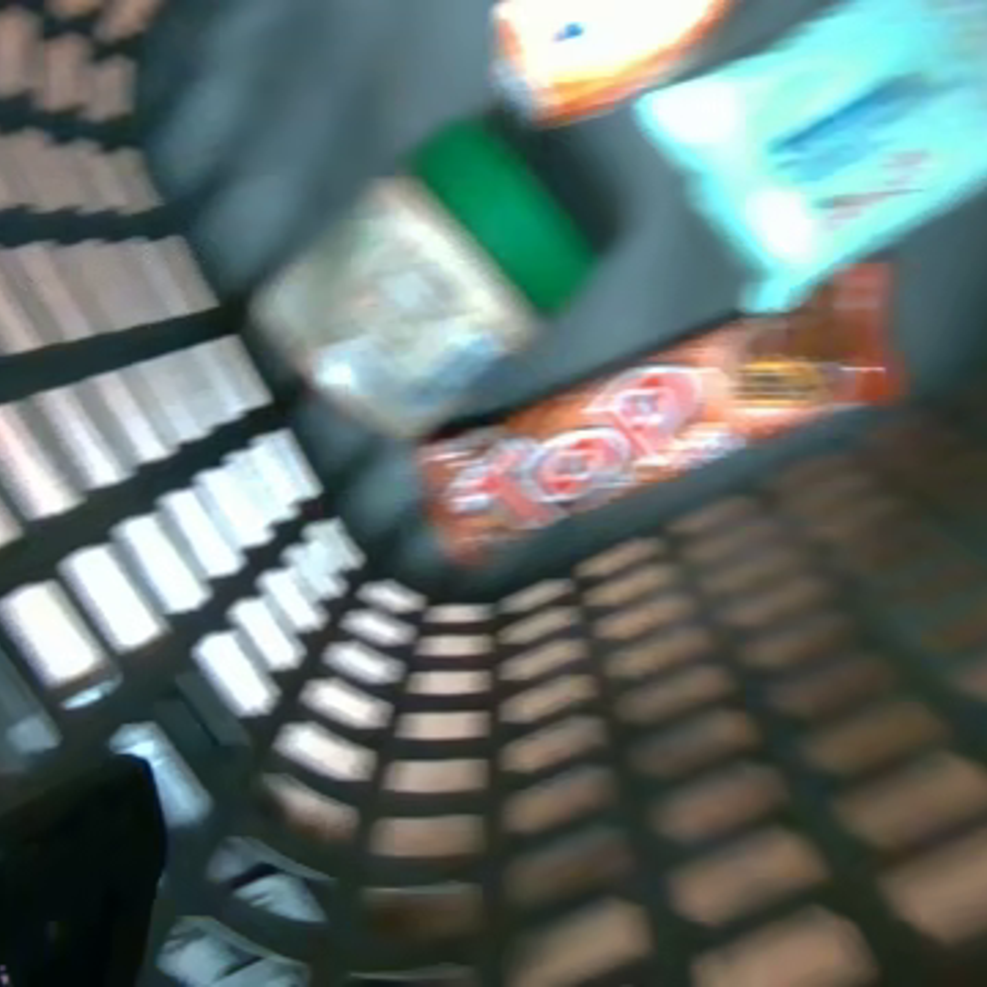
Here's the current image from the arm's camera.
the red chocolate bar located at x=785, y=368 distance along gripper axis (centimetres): 23
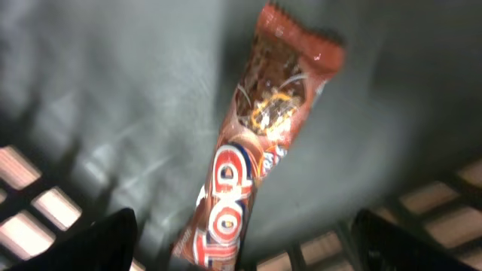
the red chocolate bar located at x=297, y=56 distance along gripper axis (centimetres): 6
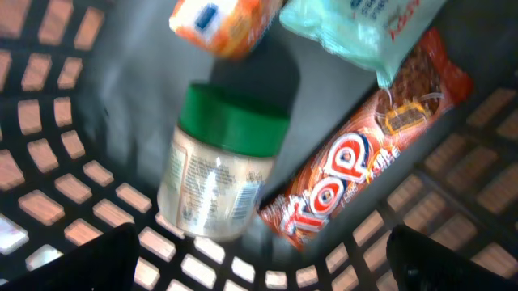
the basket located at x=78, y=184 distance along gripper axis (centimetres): 8
